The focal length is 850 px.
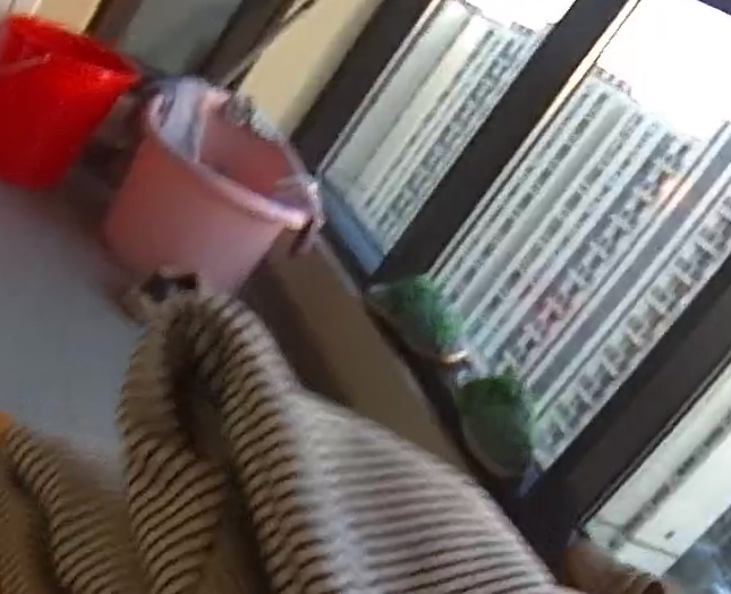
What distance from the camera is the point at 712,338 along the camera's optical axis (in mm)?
1192

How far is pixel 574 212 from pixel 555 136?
0.645ft

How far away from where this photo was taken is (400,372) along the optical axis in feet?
5.14

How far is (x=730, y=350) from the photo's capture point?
118.4 cm

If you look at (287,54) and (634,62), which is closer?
(634,62)

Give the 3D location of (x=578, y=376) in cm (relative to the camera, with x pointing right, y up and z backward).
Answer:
(36.5, -12.7, -141.7)

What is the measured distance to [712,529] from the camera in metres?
1.15

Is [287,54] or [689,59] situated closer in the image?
[689,59]

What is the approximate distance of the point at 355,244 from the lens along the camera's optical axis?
1962 mm

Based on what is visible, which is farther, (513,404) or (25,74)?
(25,74)

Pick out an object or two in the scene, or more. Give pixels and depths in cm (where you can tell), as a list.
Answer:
- red bucket [44, 100]: 169.1 cm
- striped garment [248, 553]
- pink tub [209, 191]: 166.3 cm

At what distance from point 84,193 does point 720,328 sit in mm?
1434

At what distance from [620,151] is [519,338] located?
40.6 centimetres

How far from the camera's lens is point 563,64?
5.490 ft

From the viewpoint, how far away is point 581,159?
1.60 meters

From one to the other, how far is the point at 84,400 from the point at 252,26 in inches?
48.44

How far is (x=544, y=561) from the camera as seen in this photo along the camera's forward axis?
1198 mm

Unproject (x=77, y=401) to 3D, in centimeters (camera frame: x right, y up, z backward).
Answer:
(-43.9, -15.1, -123.6)
